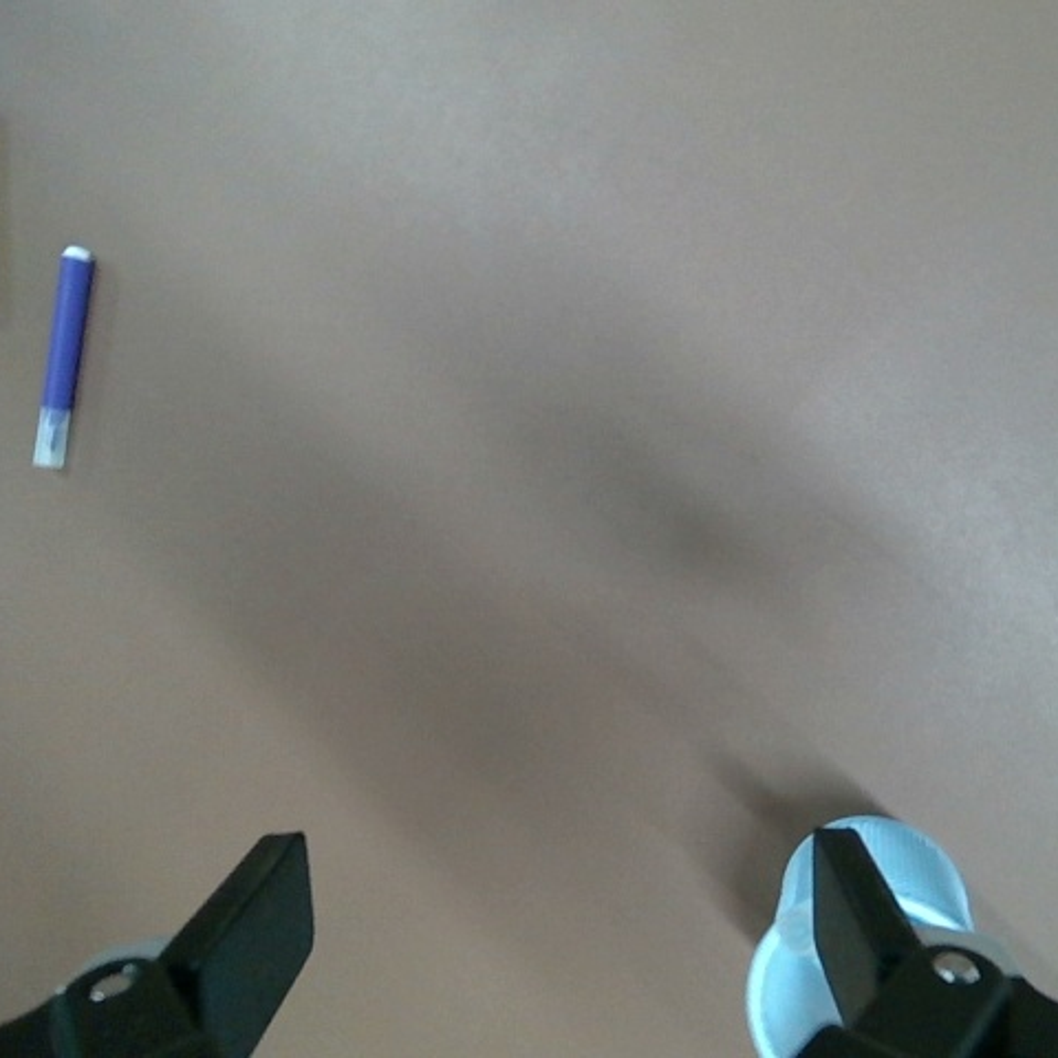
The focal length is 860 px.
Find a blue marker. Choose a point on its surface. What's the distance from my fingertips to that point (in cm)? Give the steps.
Where the fingertips would meet: pixel (561, 843), depth ≈ 16.4 cm
Blue marker: pixel (76, 263), depth ≈ 50.4 cm
Forward = object depth − fingertip depth = 50.4 − 16.4 = 34.0 cm
Right of the fingertips ≈ -31.3 cm
Down from the fingertips ≈ -22.0 cm
Distance = √(forward² + right² + down²) = √(34.0² + (-31.3)² + (-22.0)²) = 51.2 cm
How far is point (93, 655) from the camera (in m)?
0.518
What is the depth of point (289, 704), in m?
0.477
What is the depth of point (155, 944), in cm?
50.6
